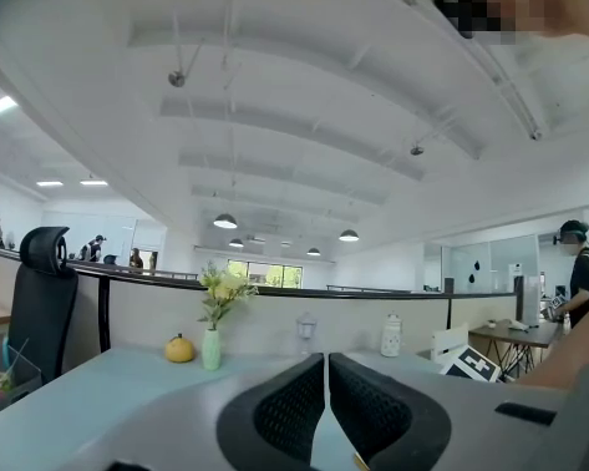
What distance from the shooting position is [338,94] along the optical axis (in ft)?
8.098

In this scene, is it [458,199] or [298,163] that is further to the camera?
[298,163]

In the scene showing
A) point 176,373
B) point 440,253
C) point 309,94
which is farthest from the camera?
point 440,253

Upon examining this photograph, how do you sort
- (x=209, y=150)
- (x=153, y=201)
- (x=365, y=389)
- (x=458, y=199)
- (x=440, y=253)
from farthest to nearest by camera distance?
(x=440, y=253)
(x=209, y=150)
(x=153, y=201)
(x=458, y=199)
(x=365, y=389)

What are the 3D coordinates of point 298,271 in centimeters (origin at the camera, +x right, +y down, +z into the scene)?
(9.8, 103.5, 543.7)

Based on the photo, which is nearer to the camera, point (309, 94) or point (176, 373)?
point (176, 373)

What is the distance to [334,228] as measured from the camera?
6.101 m

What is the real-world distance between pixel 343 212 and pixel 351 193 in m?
1.109

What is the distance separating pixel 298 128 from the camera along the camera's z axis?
10.750ft

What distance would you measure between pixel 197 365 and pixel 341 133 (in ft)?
12.578

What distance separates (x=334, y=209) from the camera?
19.061 feet

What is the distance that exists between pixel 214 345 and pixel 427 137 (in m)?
3.691

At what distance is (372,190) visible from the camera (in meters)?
4.811

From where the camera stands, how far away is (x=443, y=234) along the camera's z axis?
3218 millimetres

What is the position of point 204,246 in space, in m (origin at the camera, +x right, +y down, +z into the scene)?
(-2.788, 0.281, 5.700)

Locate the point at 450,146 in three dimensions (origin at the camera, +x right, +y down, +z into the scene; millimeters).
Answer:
(2774, -1770, 2673)

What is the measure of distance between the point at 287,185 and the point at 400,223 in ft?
10.234

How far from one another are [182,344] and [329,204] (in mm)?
5412

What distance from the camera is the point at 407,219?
424.3cm

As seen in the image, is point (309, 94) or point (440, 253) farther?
point (440, 253)

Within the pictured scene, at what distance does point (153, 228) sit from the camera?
4329 mm

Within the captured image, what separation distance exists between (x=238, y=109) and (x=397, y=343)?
3.834 m

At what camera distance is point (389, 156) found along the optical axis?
11.778 feet
